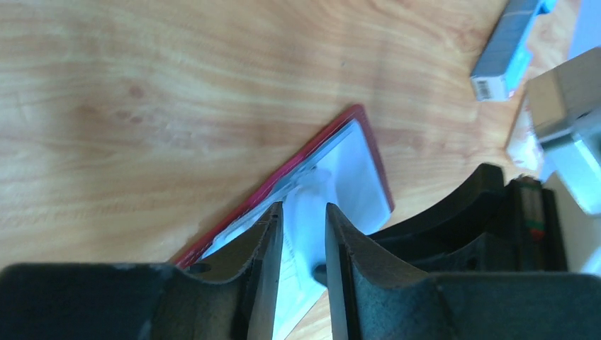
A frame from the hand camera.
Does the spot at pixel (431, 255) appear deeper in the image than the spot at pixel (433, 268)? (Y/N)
Y.
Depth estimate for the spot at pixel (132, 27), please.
12.0 centimetres.
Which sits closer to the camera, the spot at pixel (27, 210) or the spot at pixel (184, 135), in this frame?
The spot at pixel (27, 210).
